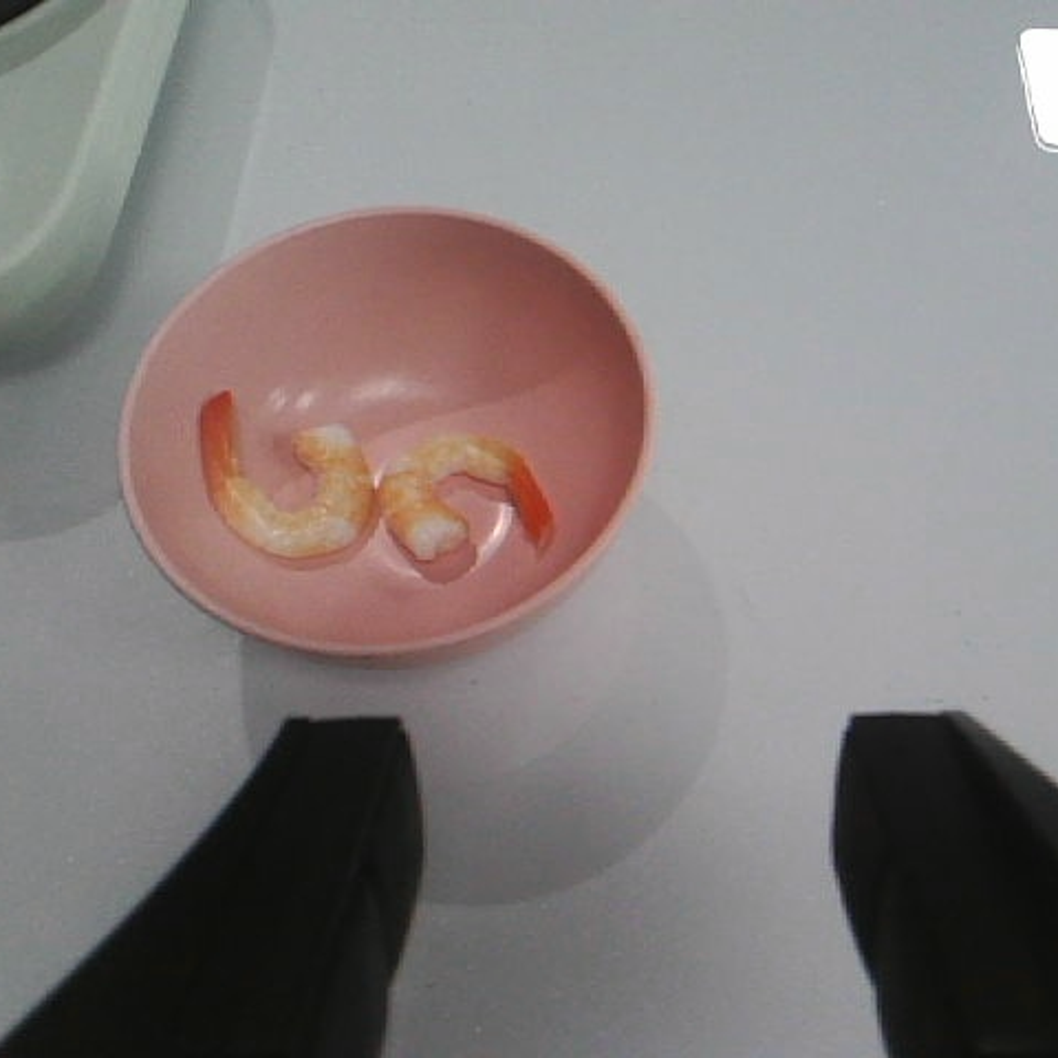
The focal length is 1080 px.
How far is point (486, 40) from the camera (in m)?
0.43
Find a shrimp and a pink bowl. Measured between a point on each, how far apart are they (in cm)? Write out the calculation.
Shrimp: pixel (311, 530), depth ≈ 30.9 cm
Pink bowl: pixel (400, 325), depth ≈ 32.7 cm
Gap in the image plane ≈ 6.5 cm
Depth gap = 32.7 − 30.9 = 1.8 cm
Distance = √(gap in the image plane² + depth gap²) = √(6.5² + 1.8²) = 6.7 cm
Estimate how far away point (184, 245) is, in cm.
37.9
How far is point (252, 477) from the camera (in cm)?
31.1
